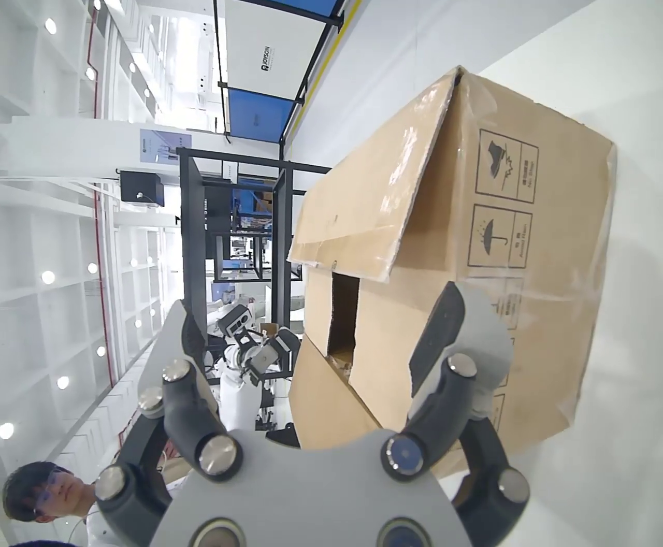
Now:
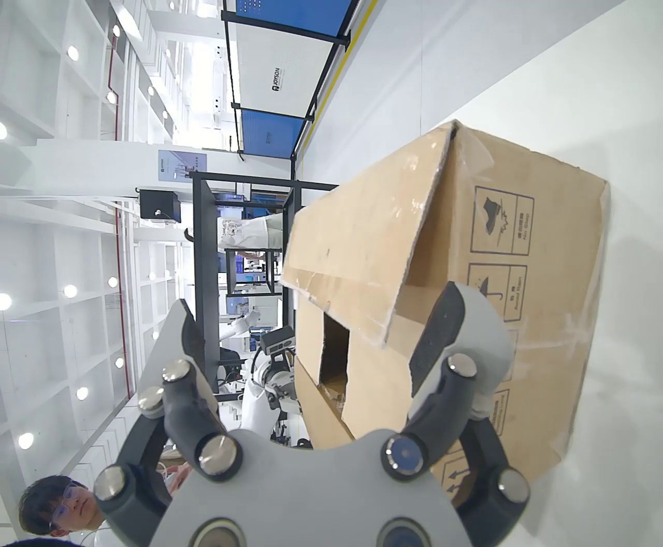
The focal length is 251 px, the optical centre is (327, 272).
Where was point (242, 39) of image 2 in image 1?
[231, 15]
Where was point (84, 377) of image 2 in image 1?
[64, 366]
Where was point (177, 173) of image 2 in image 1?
[159, 154]
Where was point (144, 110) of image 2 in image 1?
[125, 88]
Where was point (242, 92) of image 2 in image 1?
[230, 71]
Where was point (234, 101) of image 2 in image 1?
[221, 80]
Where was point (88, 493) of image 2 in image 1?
[73, 478]
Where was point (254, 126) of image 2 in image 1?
[241, 107]
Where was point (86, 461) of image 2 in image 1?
[69, 450]
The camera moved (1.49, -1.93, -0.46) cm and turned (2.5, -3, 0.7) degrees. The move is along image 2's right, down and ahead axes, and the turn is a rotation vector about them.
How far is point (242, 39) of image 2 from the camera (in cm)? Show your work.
In image 1: (231, 15)
Lens distortion: too large to triangulate
Depth: about 188.3 cm
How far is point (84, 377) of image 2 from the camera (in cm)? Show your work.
In image 1: (64, 366)
Lens distortion: too large to triangulate
Depth: about 370.8 cm
